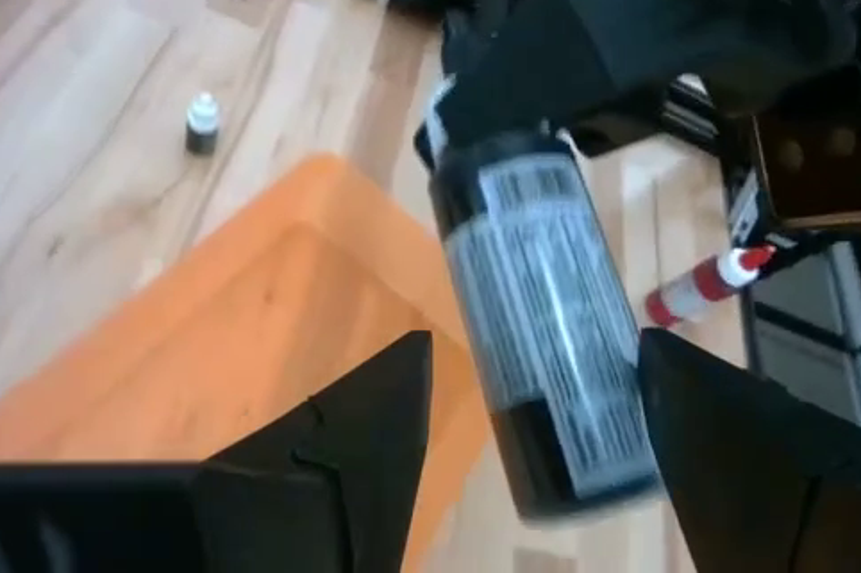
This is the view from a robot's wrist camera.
Input: Give the straight-line distance between the orange sheet seen at x=315, y=279 and the tool tip. Use cm.
Output: Approximately 30.6 cm
Input: Report the distance the white cap seen at x=204, y=107 lies ahead of the fingertips along the gripper's heading. Use cm.
Output: Approximately 27.5 cm
Input: You're trying to reach the white cap seen at x=204, y=107. Move left or right?
Output: Left
